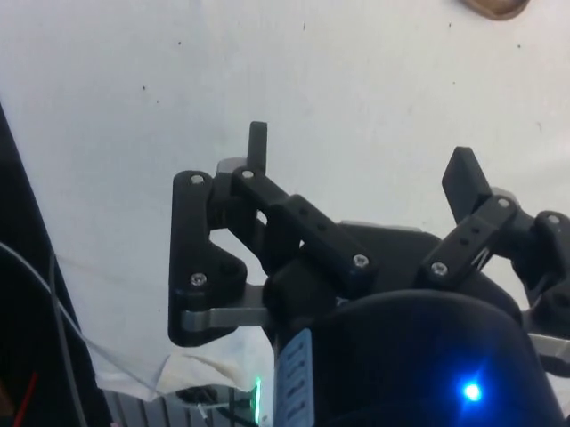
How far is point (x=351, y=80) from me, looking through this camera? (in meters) 0.516 meters
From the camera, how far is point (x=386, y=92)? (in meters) 0.524 meters
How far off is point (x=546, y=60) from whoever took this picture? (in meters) 0.496 meters
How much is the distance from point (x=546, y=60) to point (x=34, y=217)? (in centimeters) 60.9 centimeters
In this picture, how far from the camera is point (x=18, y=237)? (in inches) 30.7 inches
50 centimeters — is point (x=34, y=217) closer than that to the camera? No
